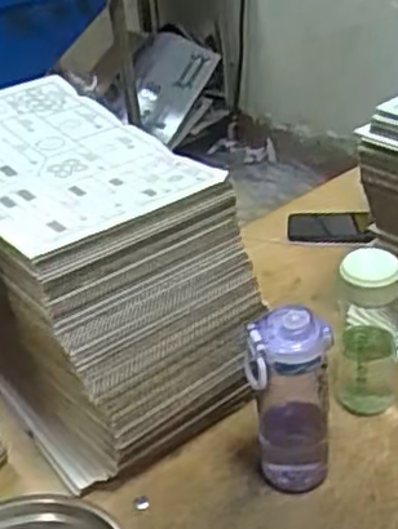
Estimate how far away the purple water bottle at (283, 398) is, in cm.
84.5
